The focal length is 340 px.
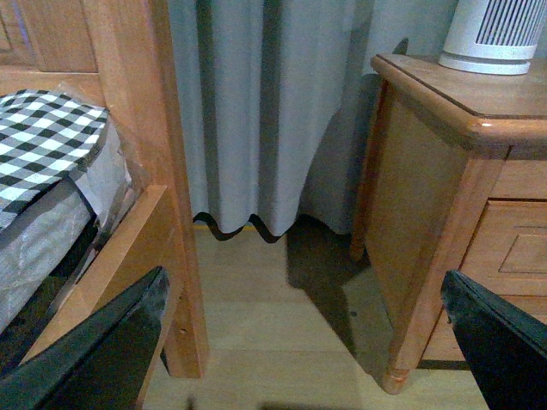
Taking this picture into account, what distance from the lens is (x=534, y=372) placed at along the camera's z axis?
7.0 centimetres

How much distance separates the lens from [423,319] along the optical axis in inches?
18.85

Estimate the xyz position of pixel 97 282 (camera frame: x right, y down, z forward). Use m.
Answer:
(-0.136, 0.060, 0.264)

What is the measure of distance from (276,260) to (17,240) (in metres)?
0.739

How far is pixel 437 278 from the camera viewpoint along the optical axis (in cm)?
43.7

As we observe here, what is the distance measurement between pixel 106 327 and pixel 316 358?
25.54 inches

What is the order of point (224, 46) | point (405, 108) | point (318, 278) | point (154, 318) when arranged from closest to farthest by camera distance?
1. point (154, 318)
2. point (405, 108)
3. point (224, 46)
4. point (318, 278)

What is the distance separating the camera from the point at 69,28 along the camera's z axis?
1.028 ft

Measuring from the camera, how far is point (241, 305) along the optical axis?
767mm

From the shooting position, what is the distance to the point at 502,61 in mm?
513

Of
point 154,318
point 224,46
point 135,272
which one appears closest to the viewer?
point 154,318

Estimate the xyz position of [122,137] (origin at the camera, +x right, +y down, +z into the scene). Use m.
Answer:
(-0.161, -0.072, 0.365)

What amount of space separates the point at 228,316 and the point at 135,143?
0.479 meters

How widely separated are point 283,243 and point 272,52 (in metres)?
0.509

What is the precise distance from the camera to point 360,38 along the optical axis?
2.283 feet

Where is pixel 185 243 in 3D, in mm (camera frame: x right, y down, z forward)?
(-119, 53, 465)

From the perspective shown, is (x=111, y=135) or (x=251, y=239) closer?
(x=111, y=135)

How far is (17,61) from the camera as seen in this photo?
1.092 ft

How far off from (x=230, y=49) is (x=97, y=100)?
40.8 cm

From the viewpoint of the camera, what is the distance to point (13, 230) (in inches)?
8.30

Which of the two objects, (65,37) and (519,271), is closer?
(65,37)

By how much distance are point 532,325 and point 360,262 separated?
2.875ft

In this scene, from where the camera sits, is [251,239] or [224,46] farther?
[251,239]
